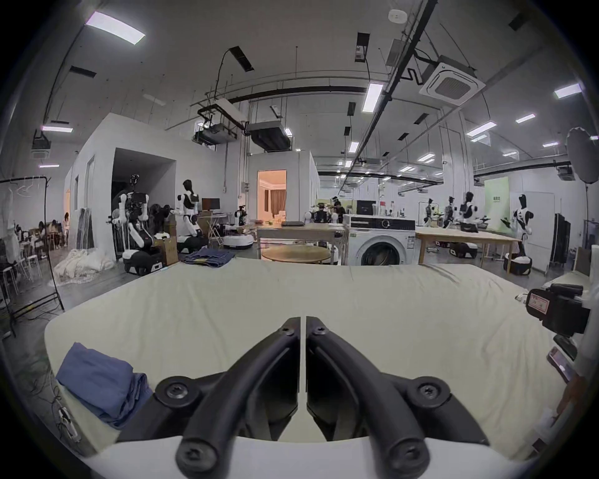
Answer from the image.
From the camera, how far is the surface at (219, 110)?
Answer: 3.52 meters
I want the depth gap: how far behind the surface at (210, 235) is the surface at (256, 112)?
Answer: 1.18 meters
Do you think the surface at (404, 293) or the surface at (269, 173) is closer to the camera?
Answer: The surface at (404, 293)
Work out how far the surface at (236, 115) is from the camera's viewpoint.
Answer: 3.71 meters
